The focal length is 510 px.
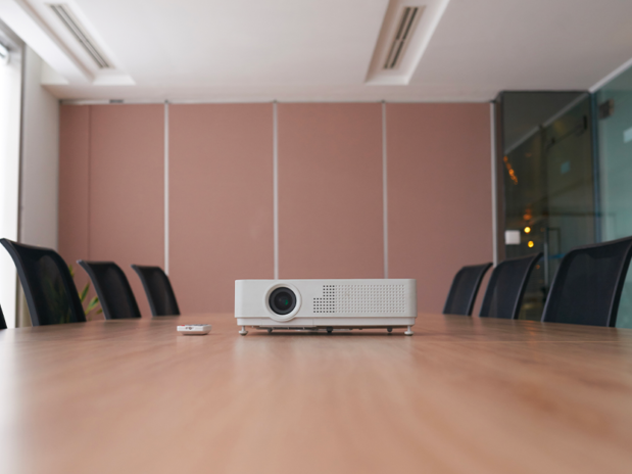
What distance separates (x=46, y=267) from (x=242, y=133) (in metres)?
3.81

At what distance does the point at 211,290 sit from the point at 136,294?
821mm

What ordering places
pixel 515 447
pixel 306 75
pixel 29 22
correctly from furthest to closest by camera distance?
pixel 306 75 → pixel 29 22 → pixel 515 447

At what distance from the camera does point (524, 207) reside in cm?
557

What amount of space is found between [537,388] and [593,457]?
208 mm

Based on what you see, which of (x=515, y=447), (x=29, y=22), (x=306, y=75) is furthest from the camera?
(x=306, y=75)

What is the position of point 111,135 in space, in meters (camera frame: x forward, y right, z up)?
(5.86, -2.32, 1.15)

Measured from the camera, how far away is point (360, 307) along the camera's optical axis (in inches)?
41.8

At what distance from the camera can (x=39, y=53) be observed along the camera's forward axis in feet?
16.0

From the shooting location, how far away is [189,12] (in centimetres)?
406

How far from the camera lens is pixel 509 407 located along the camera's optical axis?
13.3 inches

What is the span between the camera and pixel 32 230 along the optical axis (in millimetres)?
5268

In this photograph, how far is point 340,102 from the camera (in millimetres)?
5896

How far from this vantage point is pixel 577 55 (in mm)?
4833

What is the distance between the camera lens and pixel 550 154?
5.58 m

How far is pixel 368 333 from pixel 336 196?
4.71 m

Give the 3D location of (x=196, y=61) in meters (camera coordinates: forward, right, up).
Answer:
(4.94, -1.14, 1.68)

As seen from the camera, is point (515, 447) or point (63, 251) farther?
point (63, 251)

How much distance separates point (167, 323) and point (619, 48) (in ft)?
15.7

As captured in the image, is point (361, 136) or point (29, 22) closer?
point (29, 22)

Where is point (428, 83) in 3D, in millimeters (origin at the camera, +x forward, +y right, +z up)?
(5488, 1197, 1637)

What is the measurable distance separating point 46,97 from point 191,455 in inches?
250

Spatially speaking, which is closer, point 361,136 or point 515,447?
point 515,447
